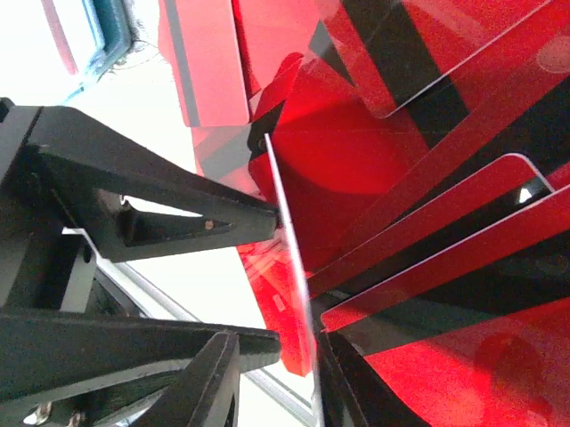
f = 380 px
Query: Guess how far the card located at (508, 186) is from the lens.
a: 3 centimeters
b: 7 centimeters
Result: b
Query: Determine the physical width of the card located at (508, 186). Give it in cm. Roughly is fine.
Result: 1 centimeter
